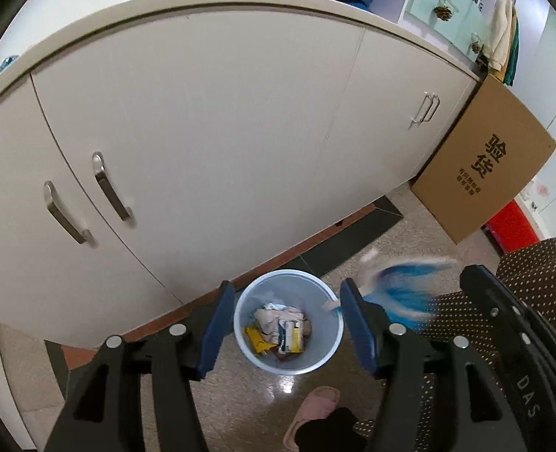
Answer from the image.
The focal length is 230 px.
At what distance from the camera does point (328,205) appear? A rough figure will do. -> 0.67 m
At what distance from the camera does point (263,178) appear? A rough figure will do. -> 0.38 m
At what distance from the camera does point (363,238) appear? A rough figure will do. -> 0.92 m
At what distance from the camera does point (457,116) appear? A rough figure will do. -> 0.73 m
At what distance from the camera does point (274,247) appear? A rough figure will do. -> 0.68 m
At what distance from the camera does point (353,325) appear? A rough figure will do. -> 0.09 m
